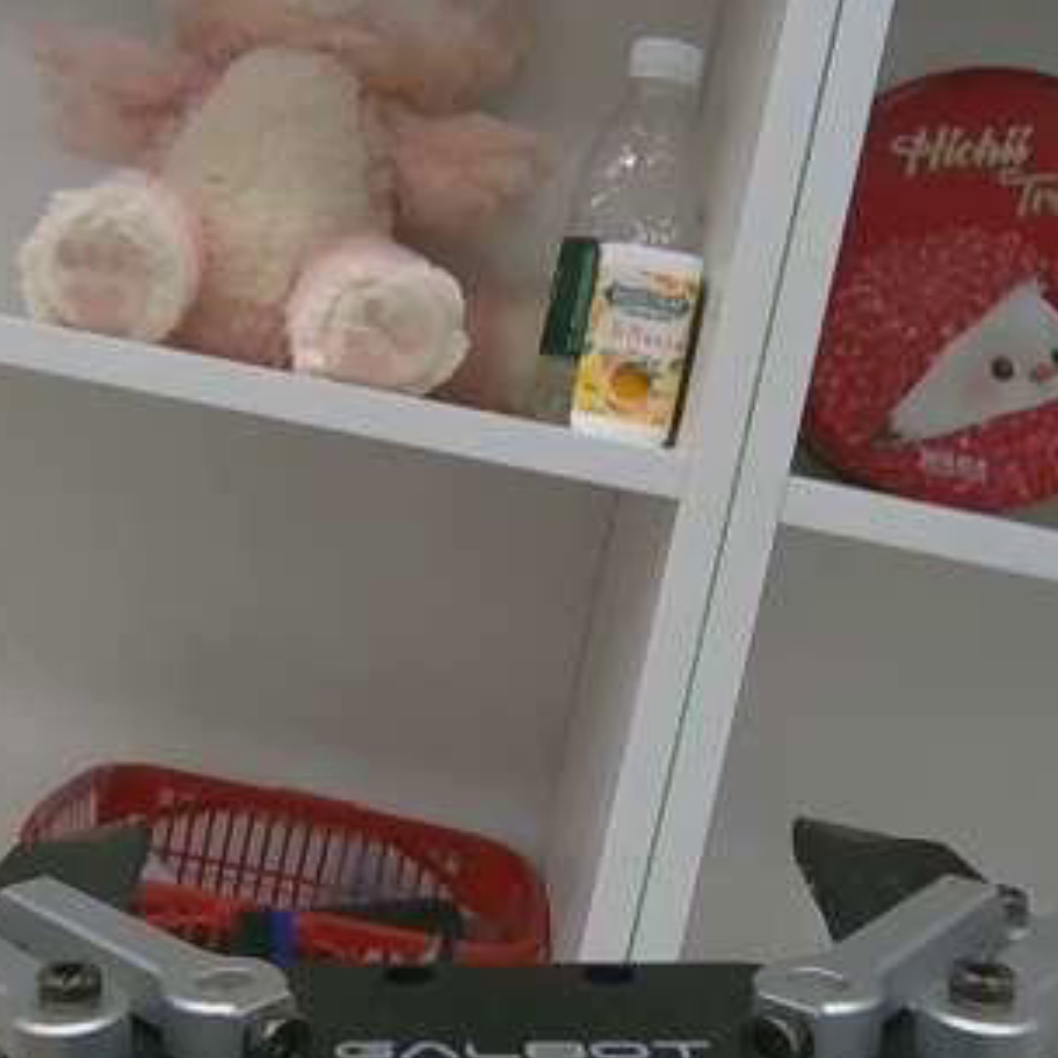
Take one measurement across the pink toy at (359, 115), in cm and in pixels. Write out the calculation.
Actual size ≈ 24.1 cm
Endpoints: (46, 55), (542, 151)
Size in the image = sqrt((542 - 46)^2 + (151 - 55)^2) = 505 px
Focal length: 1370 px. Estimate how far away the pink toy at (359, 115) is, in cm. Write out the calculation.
Distance from the camera = focal length * actual size / size in the image = 1370 * 24.1 / 505 = 65.4 cm
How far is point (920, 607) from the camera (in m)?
0.752
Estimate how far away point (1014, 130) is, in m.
0.657
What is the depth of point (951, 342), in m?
0.664
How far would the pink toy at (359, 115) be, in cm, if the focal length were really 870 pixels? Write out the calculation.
Distance from the camera = focal length * actual size / size in the image = 870 * 24.1 / 505 = 41.5 cm
